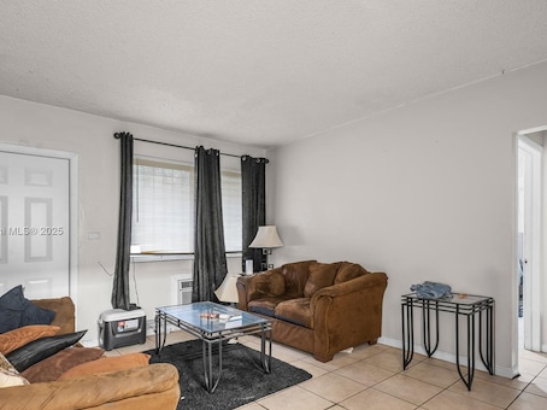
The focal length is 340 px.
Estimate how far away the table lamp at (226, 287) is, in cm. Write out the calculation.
Opposite edges: (228, 273), (228, 303)
True size ≈ 30.0 cm
Size in pixels = 303 - 273 = 30 px
Distance = focal length × true size / size in pixels = 340 × 30.0 / 30 = 340.0 cm
